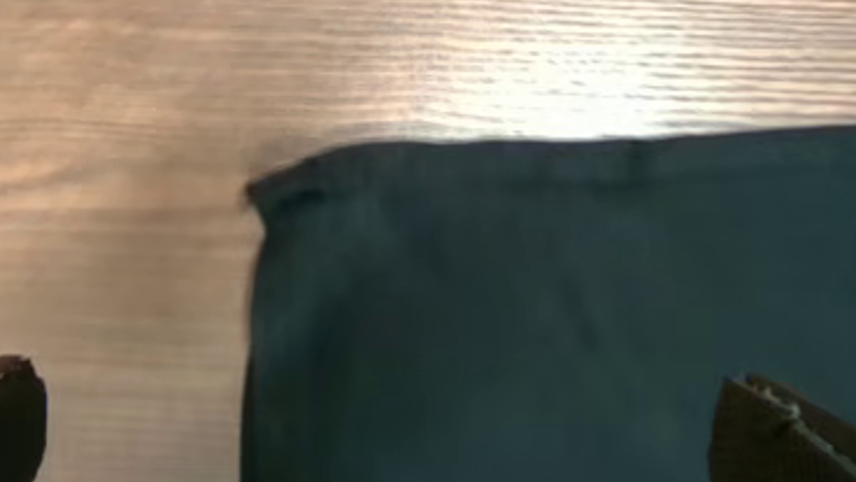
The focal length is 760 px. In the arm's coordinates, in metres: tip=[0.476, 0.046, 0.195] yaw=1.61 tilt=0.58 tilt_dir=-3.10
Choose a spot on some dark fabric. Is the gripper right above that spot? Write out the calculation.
Dark fabric: at (522, 292)
Going straight down, the gripper lands at: (377, 285)
Gap right in the picture ≈ 0.055 m
Gap up in the picture ≈ -0.001 m
Picture right, in the arm's axes = (cos(yaw), sin(yaw)) = (cos(1.61), sin(1.61)) = (-0.039, 0.999)
Picture up, in the arm's axes = (-sin(yaw), cos(yaw)) = (-0.999, -0.039)
Move = gap right * picture right + gap up * picture up = 0.055 * (-0.039, 0.999) + (-0.001) * (-0.999, -0.039) = (-0.001, 0.055) m
Target = tip + move = (0.476, 0.046) + (-0.001, 0.055) = (0.475, 0.101) m
Length of the move = sqrt((-0.001)^2 + 0.055^2) = 0.055 m
Lined up (within 0.02 m)? 0.055 >= 0.02, so no
